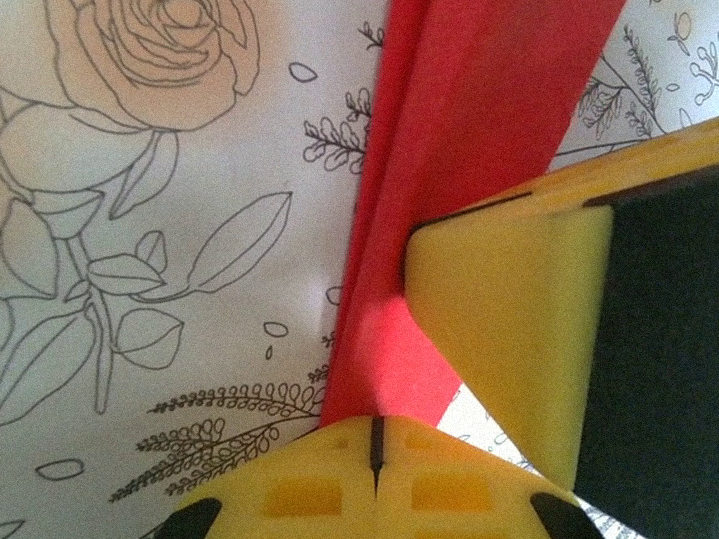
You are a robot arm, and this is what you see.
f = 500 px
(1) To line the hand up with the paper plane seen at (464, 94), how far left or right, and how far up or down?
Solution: 16mm right and 60mm up
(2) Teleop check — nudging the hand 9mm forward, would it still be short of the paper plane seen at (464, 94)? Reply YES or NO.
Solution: YES
